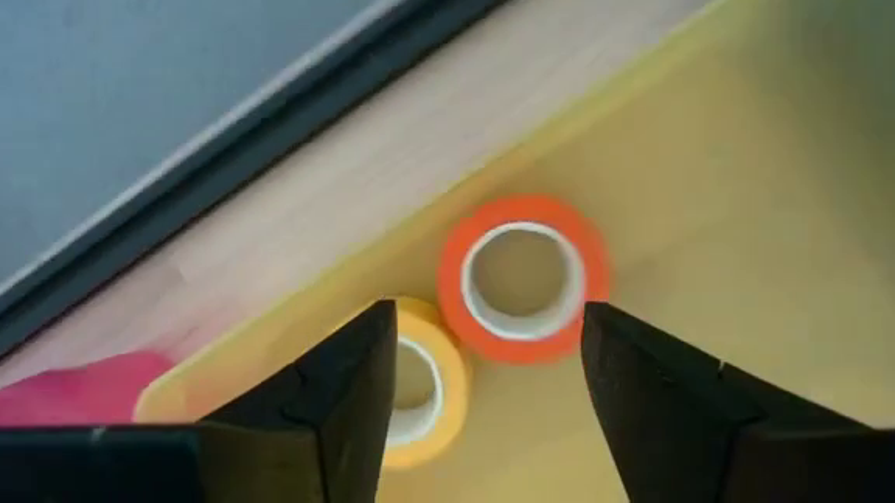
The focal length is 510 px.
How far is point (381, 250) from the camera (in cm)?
20.2
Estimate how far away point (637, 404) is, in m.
0.08
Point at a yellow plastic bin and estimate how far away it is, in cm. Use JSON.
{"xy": [740, 156], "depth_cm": 18.1}
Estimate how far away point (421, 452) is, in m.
0.18
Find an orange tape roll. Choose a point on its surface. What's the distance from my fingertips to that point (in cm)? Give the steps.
Where the fingertips would meet: at (485, 317), depth ≈ 11.0 cm
Orange tape roll: at (530, 339), depth ≈ 17.5 cm
Ahead = object depth - fingertip depth = 17.5 - 11.0 = 6.5 cm
Right of the fingertips ≈ 2.2 cm
Down from the fingertips ≈ 1.9 cm
Total distance = √(ahead² + right² + down²) = √(6.5² + 2.2² + 1.9²) = 7.1 cm
